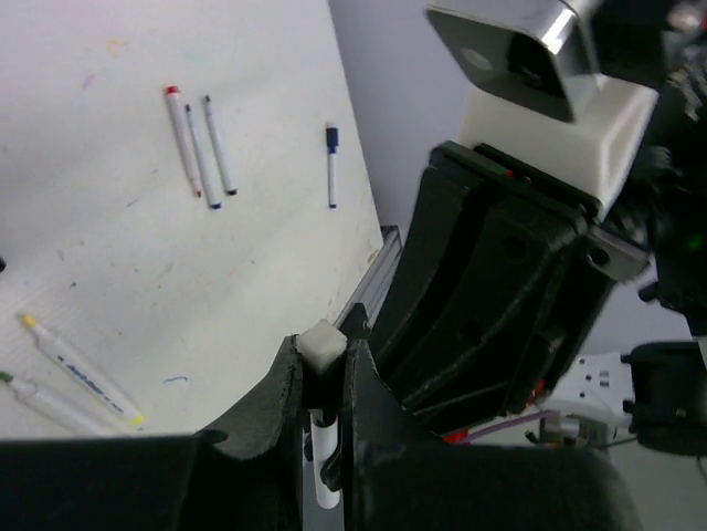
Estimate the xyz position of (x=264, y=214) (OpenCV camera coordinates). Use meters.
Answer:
(-0.100, -0.057, 0.451)

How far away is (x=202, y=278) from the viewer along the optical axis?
1.229 ft

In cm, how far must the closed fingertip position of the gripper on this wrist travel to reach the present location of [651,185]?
14.0

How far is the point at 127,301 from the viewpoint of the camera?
0.309 meters

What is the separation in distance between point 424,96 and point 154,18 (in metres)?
0.402

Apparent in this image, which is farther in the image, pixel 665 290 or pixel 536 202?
pixel 665 290

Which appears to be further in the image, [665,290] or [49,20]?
[49,20]

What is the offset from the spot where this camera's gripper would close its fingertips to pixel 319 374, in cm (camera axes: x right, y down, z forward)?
(-0.3, 0.5, -2.6)

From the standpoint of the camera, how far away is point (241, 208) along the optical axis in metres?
0.418

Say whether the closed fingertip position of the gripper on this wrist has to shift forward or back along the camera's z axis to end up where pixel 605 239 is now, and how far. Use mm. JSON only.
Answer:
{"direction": "back", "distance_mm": 19}

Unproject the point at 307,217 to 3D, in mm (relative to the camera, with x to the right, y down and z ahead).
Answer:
(-64, -63, 526)

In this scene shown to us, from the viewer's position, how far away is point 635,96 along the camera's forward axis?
0.117 m

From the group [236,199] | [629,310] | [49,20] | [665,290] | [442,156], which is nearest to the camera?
[442,156]

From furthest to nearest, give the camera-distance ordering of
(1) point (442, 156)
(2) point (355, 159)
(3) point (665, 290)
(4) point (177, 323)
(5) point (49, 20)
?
(2) point (355, 159)
(4) point (177, 323)
(5) point (49, 20)
(3) point (665, 290)
(1) point (442, 156)

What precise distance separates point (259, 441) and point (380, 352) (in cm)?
9.6

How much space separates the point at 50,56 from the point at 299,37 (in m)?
0.307

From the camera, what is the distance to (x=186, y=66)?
0.352m

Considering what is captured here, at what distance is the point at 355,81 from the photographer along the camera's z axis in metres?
0.652

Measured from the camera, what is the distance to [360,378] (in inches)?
4.09

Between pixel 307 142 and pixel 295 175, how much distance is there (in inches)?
2.01

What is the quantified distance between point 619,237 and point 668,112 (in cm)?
5.8

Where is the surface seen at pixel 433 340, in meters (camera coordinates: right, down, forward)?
(0.025, 0.025, 0.150)

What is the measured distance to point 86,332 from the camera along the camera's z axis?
28.3 cm

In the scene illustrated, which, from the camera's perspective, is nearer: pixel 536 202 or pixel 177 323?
pixel 536 202

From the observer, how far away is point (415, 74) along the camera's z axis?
61.8cm

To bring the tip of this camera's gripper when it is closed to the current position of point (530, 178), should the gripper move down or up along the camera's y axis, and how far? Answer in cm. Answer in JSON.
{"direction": "up", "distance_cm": 5.5}

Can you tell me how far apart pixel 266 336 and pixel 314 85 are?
312 mm
